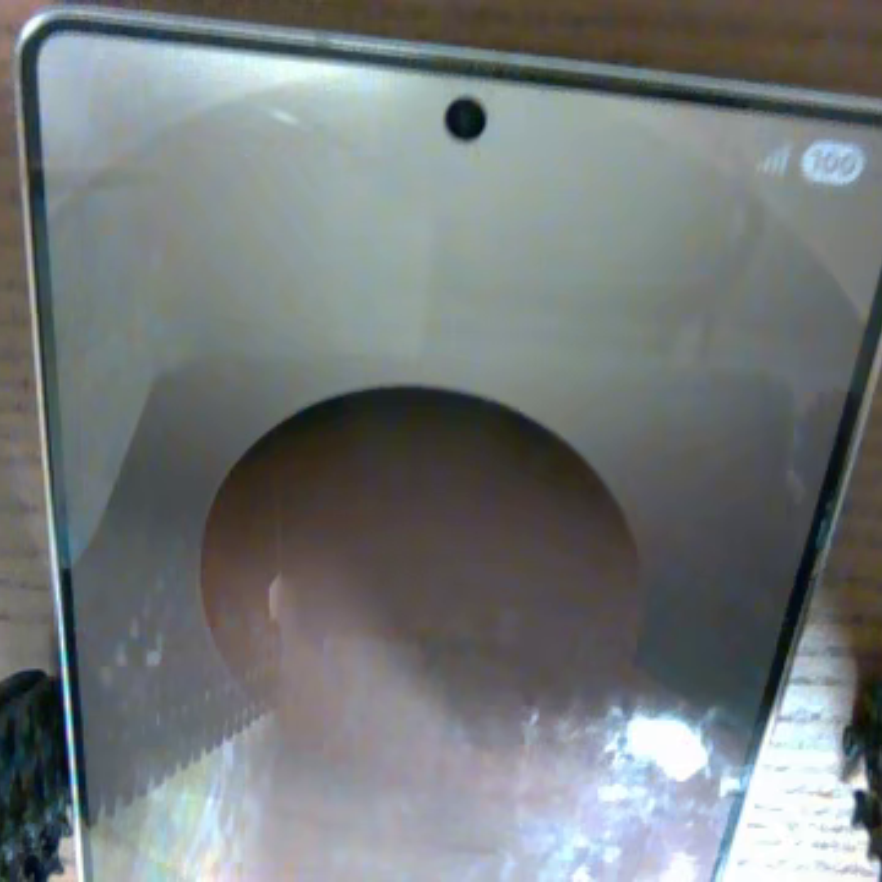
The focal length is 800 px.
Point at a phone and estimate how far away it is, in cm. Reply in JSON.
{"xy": [466, 295], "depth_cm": 7.4}
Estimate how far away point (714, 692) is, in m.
0.089
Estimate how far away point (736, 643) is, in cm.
8.6
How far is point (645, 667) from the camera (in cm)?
8.8
